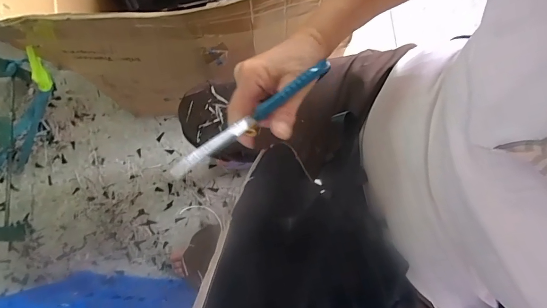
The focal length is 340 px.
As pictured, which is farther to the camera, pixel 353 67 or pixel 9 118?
pixel 9 118

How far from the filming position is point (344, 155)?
0.42 m

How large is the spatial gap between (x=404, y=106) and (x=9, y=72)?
1.10 m

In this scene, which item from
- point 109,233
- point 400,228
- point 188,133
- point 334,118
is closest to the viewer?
point 400,228

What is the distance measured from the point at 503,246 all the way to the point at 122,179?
0.99 m

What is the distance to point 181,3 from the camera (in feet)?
2.60

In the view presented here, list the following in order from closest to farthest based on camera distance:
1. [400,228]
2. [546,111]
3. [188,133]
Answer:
[546,111], [400,228], [188,133]

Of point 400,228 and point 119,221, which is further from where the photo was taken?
point 119,221

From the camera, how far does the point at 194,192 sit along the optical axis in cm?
101.0

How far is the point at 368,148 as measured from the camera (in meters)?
0.41

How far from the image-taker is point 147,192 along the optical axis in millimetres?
1009

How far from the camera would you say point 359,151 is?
41.4cm

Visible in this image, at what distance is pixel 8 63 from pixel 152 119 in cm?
40.6

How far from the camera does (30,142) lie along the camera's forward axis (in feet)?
3.37

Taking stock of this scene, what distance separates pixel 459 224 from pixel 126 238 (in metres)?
0.93

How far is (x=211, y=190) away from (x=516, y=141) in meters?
0.86

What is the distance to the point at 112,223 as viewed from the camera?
3.238 ft

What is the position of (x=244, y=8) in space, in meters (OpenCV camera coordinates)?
(-0.039, -0.198, 0.458)

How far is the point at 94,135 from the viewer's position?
1.03 m

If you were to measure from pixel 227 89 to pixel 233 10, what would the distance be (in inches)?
4.38

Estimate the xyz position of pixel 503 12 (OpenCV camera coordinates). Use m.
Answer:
(0.157, -0.097, 0.228)

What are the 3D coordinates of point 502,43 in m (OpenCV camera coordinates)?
(0.159, -0.077, 0.233)
